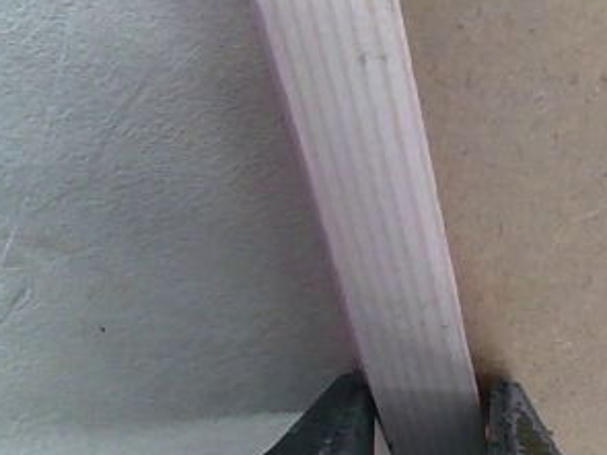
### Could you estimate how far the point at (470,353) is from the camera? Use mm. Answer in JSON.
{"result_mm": 140}

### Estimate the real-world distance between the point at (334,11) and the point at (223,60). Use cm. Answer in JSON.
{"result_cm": 2.0}

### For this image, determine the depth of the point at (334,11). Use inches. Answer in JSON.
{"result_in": 4.0}

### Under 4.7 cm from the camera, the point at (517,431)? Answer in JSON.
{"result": false}

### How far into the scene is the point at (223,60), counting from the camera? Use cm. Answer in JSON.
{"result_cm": 11.7}

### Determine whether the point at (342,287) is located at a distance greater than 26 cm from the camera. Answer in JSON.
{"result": false}

